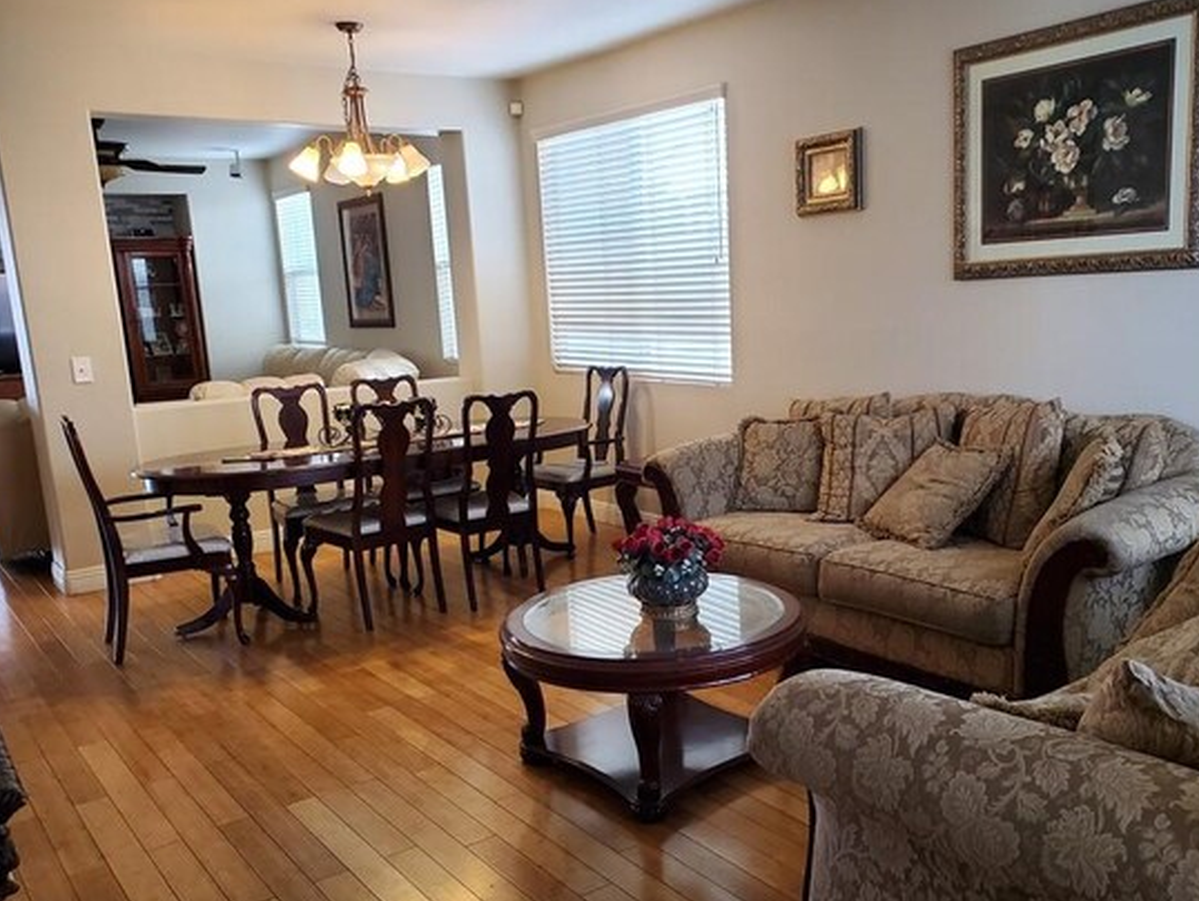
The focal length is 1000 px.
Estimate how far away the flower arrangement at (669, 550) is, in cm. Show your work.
Endpoints: (616, 552), (724, 542)
Physical span ≈ 30.1 cm
Span in pixels = √((724 − 616)² + (552 − 542)²) = 108 px
Distance = focal length × physical span ÷ span in pixels = 1000 × 30.1 ÷ 108 = 278.7 cm
